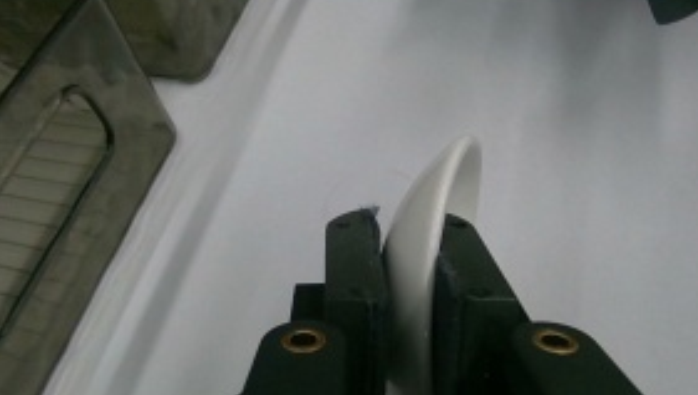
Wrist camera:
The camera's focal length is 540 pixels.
Please estimate how far the white spoon seen at (428, 247) lies from the point at (408, 383). approx. 2.2cm
Tell me the distance from the camera to the white spoon seen at (428, 247). approx. 8.6cm
For this image, is the camera closer to the point at (602, 185) or not, when compared with the point at (294, 381)? Reply YES or NO. NO
What's the 3D distance the point at (244, 103) to the point at (294, 381)? approx. 20.0cm
Does the point at (194, 321) lie farther from the camera than the point at (244, 103)? Reply YES or NO. NO
Check: the point at (664, 165) nearer than 40cm to camera? Reply YES or NO. YES
